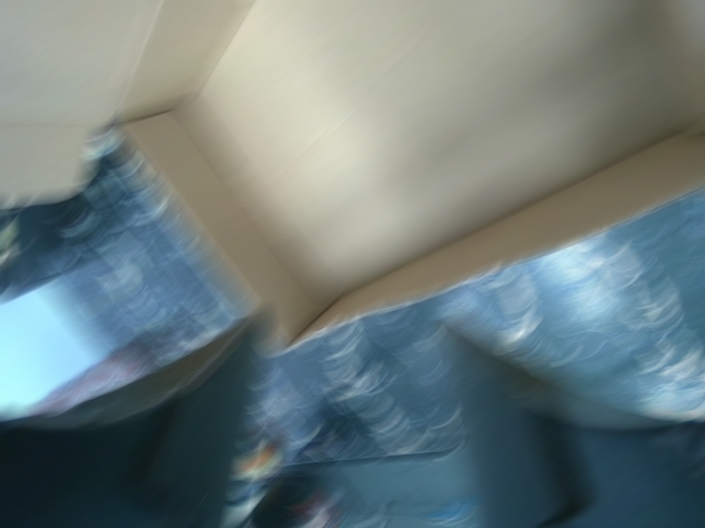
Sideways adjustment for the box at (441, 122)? 45 mm to the right
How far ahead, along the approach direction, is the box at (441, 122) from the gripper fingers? about 117 mm
